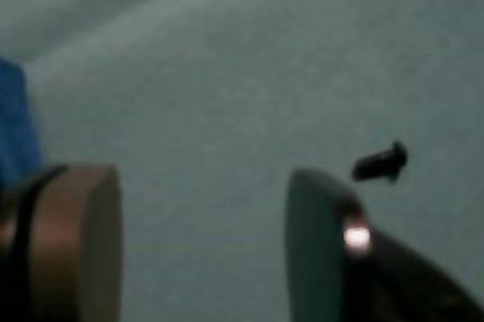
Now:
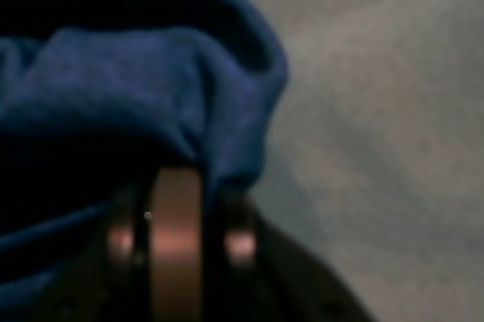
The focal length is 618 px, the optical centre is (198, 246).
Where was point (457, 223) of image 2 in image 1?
[188, 159]
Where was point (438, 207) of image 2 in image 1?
[174, 151]
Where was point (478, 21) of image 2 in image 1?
[182, 27]
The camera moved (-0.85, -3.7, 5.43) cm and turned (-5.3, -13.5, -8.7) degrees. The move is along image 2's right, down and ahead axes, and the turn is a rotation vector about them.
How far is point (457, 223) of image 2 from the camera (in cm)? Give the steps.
In image 1: (188, 159)
Lens distortion: small
Without the rotation = (188, 159) rotated by (5.3, 13.5, 8.7) degrees = (355, 107)
Parallax in y = 107 - 223 = -116 px
Pixels from centre = 107 - 246 = -139 px
Depth = (focal length * move down - pixels from centre * move ahead) / parallax = (618 * (-3.7) - (-139) * 5.43) / (-116) = (-2286.6 - (-754.77)) / (-116) = -1531.83 / (-116) = 13.2 cm
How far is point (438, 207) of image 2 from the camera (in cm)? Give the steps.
In image 1: (174, 151)
Lens distortion: small
Without the rotation = (174, 151) rotated by (5.3, 13.5, 8.7) degrees = (342, 97)
Parallax in y = 97 - 207 = -110 px
Pixels from centre = 97 - 246 = -149 px
Depth = (focal length * move down - pixels from centre * move ahead) / parallax = (618 * (-3.7) - (-149) * 5.43) / (-110) = (-2286.6 - (-809.07)) / (-110) = -1477.53 / (-110) = 13.4 cm
